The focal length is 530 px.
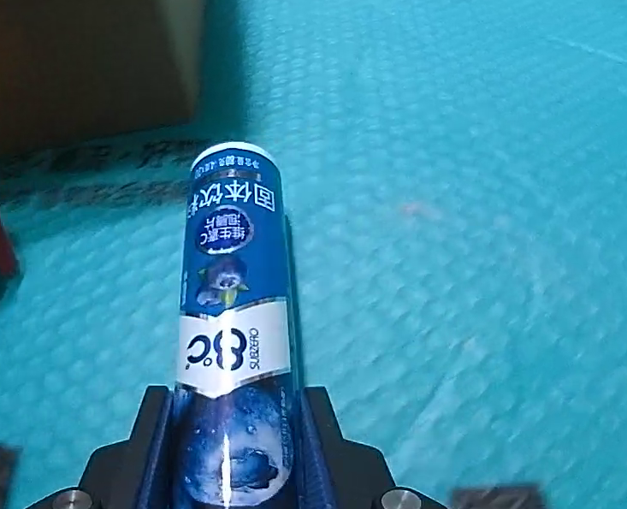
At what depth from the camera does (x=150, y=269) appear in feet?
0.52

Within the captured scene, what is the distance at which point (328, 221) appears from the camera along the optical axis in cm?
16.6

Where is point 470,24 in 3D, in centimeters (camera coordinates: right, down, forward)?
(7.8, -10.8, 22.7)

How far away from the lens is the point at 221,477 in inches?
3.54

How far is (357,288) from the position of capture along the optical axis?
0.15m

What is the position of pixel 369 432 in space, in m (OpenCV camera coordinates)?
(0.015, 0.044, 0.126)

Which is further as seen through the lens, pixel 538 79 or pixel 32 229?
pixel 538 79

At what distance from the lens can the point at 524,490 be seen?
0.11m

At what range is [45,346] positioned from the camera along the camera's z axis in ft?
0.47

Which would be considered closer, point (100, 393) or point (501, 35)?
point (100, 393)

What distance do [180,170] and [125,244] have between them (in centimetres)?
3.6

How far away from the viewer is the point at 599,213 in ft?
0.52

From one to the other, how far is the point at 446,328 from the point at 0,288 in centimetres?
14.3

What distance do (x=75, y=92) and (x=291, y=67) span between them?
0.09 meters

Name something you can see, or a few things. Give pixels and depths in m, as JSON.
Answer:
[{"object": "box", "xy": [8, 46], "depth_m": 0.151}, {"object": "blue tube", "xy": [235, 363], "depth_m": 0.104}]

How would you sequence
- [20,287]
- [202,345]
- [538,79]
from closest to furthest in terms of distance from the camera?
1. [202,345]
2. [20,287]
3. [538,79]

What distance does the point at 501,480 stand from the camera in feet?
0.38

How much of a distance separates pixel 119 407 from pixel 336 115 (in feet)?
0.43
